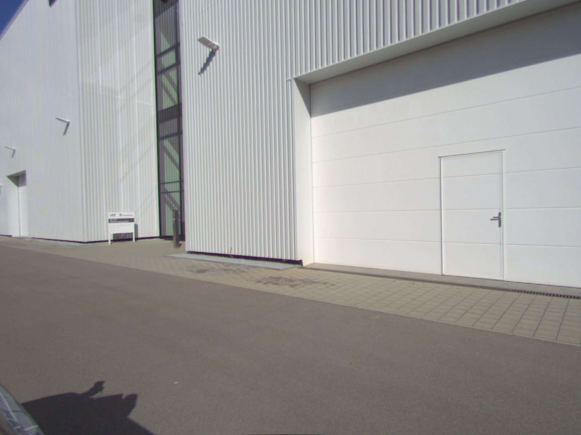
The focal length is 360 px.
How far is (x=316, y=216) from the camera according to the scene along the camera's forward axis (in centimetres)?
903

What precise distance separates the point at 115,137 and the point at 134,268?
11.2 m

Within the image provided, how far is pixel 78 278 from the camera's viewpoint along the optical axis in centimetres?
854

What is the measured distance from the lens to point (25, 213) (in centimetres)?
2577

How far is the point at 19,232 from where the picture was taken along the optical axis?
2693 centimetres

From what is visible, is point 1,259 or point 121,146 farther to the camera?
point 121,146

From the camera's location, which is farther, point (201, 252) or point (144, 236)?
point (144, 236)

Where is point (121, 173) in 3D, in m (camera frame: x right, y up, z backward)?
(-8.67, 2.19, -18.48)

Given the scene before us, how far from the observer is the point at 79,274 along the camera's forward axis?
8968 millimetres

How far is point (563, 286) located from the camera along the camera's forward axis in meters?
5.81

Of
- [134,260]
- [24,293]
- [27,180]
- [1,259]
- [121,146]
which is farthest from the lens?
[27,180]

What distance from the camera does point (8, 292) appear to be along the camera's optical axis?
727cm

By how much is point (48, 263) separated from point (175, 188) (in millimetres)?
9977

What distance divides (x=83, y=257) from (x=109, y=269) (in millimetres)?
3973

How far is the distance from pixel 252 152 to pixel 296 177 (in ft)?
5.29

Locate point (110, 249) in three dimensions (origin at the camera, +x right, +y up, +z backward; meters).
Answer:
(-7.67, -1.33, -15.42)

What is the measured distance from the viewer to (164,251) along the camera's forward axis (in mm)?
14088

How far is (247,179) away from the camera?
9663 millimetres

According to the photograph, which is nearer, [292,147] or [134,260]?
[292,147]

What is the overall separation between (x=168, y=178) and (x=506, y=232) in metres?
17.9

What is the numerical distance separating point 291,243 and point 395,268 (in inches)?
97.6

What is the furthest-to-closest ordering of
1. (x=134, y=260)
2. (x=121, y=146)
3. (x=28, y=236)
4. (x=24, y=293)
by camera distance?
(x=28, y=236) → (x=121, y=146) → (x=134, y=260) → (x=24, y=293)

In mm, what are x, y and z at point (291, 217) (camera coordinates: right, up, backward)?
(11, -6, -8690)
